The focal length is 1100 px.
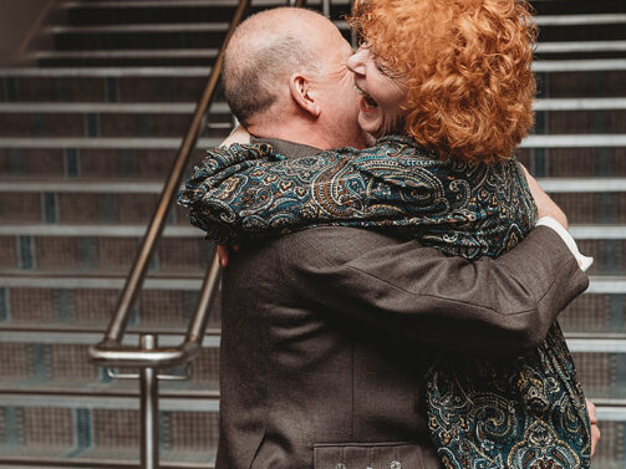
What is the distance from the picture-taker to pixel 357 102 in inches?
46.8

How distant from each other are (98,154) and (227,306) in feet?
11.2

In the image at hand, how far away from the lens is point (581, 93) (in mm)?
4631

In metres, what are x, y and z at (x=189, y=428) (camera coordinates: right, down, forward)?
(-0.37, 0.58, 3.33)

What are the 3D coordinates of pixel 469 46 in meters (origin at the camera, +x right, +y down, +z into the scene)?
(0.15, -0.18, 1.04)

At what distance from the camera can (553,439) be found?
45.9 inches

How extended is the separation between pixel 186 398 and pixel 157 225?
914 mm

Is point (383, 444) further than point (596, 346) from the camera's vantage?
No

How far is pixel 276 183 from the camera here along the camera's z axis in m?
1.10

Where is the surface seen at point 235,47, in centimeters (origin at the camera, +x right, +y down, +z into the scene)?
(-8, -20, 118)

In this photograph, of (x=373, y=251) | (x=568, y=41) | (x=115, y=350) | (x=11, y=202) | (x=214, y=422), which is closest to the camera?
(x=373, y=251)

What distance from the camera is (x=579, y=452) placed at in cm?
118

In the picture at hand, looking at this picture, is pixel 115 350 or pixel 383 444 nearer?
pixel 383 444

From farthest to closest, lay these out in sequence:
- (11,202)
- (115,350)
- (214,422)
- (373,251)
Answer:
(11,202) > (214,422) > (115,350) > (373,251)

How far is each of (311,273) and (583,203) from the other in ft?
10.0

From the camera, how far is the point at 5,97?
16.4 feet

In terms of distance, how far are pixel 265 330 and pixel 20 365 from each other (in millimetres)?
2637

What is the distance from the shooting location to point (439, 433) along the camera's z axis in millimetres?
1157

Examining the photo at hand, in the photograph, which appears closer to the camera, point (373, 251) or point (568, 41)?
point (373, 251)

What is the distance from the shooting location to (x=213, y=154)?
1.15 meters

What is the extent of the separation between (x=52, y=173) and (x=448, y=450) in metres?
3.63

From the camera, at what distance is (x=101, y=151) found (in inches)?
178

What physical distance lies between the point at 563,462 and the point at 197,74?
153 inches
